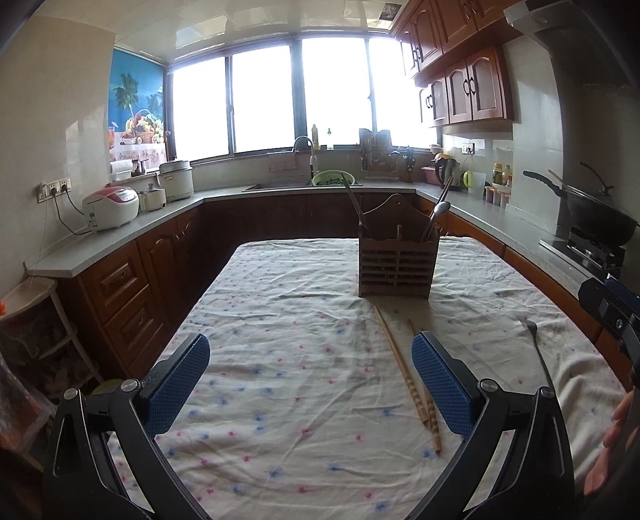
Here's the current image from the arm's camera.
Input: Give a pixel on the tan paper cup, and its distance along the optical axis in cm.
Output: Not found.
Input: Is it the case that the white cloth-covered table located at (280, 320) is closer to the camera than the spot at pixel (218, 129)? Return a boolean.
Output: True
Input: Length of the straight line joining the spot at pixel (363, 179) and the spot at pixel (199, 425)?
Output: 187.8 cm.
